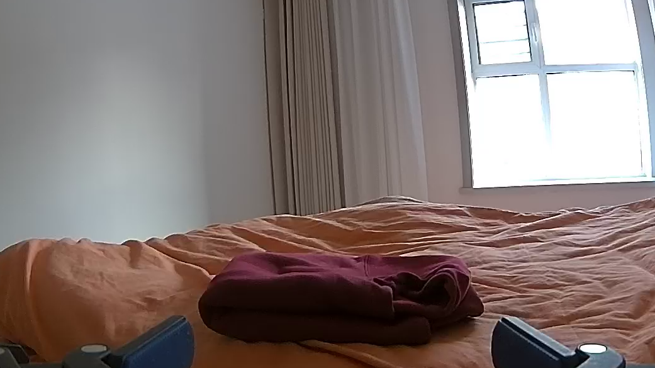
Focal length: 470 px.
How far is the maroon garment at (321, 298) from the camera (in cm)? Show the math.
Physical span ≈ 26.0 cm
Opposite edges: (201, 296), (480, 301)
Span in the image = √((480 - 201)² + (301 - 296)²) = 279 px
Depth = focal length · physical span / span in the image = 470 · 26.0 / 279 = 43.8 cm
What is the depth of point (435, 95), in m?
3.08
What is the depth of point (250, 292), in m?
0.40
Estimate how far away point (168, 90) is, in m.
2.40
